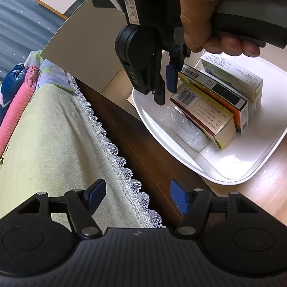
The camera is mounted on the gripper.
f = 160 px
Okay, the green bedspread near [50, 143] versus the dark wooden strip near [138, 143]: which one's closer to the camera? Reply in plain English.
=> The green bedspread is in front.
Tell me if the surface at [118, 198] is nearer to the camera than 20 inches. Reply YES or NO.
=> YES.
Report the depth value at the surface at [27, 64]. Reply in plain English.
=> I'd estimate 41.9 inches.
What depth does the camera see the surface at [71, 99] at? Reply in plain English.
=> It's roughly 26.5 inches from the lens.
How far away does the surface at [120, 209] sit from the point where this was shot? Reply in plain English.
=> The camera is 13.0 inches from the surface at [120, 209].
